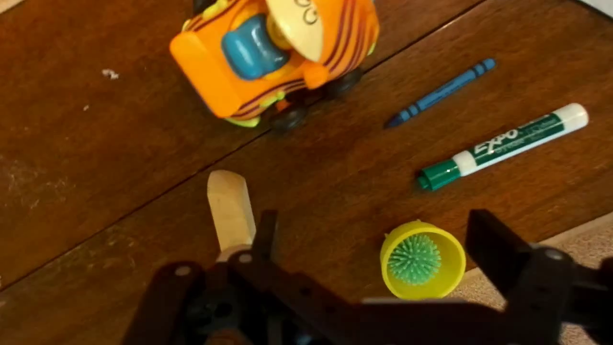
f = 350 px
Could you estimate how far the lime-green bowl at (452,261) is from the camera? 0.255 m
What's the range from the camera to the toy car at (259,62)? 0.192 m
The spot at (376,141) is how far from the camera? 0.263 m
